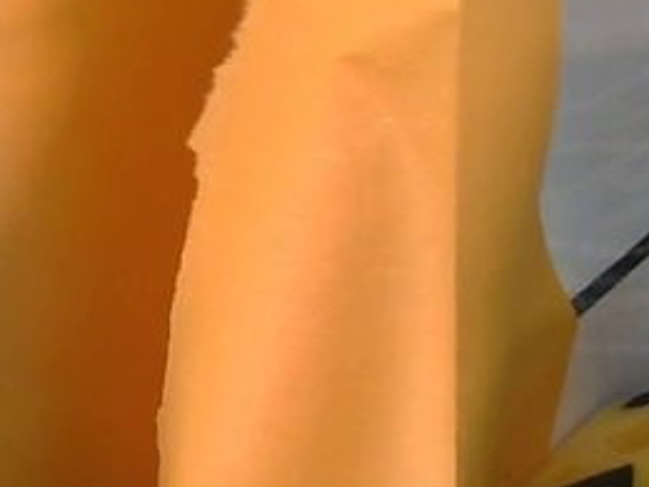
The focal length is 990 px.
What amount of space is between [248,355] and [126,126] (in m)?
0.026

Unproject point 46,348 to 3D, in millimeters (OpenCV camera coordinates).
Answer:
(-26, 10, 88)

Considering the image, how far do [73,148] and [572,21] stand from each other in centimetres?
10.6

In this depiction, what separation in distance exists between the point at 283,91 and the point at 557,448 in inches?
3.79

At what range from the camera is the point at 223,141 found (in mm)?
94

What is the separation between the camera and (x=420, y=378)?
117mm

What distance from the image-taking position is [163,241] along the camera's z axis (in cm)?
9.5

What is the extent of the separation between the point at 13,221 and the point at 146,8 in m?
0.024

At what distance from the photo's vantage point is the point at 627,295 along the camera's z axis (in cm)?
18.8

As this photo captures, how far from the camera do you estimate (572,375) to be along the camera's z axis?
172 mm

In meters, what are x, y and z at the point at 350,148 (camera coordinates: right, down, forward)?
(0.002, -0.010, 0.104)

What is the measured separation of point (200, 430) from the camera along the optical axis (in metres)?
0.097

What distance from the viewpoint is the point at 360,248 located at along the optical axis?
0.108 meters

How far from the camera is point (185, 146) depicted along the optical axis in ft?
0.312

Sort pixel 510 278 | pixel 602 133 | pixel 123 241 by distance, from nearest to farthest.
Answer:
pixel 123 241 → pixel 510 278 → pixel 602 133

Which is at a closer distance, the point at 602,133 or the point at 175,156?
the point at 175,156

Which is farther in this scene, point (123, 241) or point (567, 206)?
point (567, 206)

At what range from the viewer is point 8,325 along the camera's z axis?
8.6cm

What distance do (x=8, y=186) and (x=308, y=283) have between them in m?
0.034

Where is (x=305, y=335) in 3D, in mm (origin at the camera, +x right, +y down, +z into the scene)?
(-2, 10, 105)

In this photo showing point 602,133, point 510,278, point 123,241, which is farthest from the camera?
point 602,133

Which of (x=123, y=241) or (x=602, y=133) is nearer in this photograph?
(x=123, y=241)
